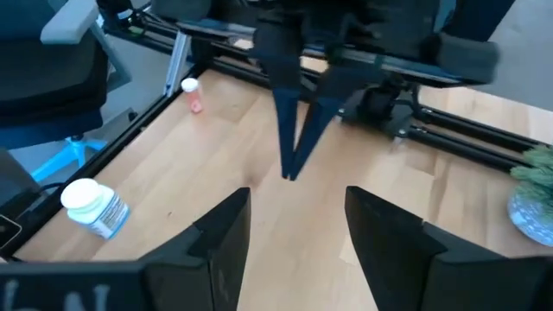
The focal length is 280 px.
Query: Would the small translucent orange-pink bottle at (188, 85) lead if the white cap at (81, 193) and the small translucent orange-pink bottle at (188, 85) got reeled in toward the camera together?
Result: no
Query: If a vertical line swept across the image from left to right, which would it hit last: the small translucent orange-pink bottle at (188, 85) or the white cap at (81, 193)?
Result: the small translucent orange-pink bottle
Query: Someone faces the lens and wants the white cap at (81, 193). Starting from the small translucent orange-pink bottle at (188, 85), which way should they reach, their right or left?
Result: right
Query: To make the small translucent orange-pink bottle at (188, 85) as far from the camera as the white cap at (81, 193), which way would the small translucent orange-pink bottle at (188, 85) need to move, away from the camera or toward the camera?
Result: toward the camera
